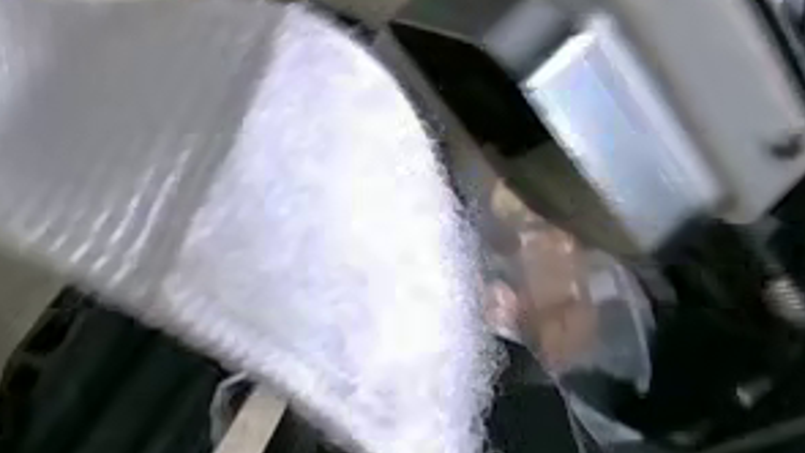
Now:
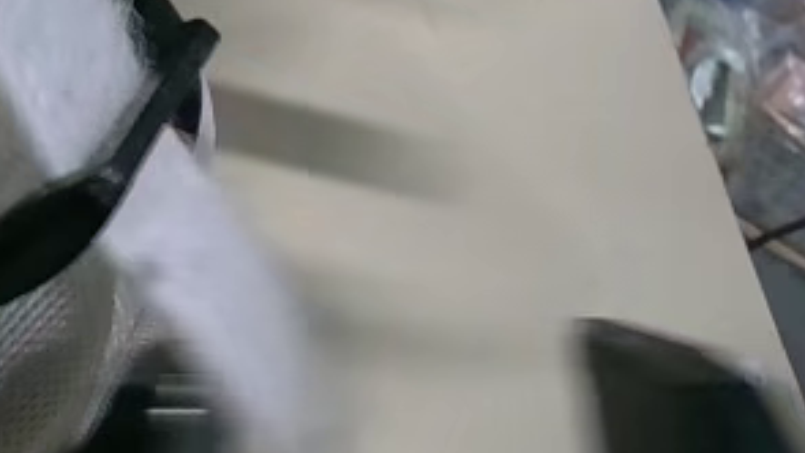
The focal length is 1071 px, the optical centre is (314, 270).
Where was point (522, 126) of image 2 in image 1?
out of view
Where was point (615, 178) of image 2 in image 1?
out of view
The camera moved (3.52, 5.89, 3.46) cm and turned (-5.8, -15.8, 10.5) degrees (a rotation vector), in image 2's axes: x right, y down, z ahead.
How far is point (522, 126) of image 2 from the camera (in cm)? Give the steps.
Match in image 1: out of view, so can't triangulate
Estimated depth ≈ 19.8 cm
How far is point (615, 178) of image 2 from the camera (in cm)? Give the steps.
Match in image 1: out of view, so can't triangulate
Estimated depth ≈ 19.8 cm
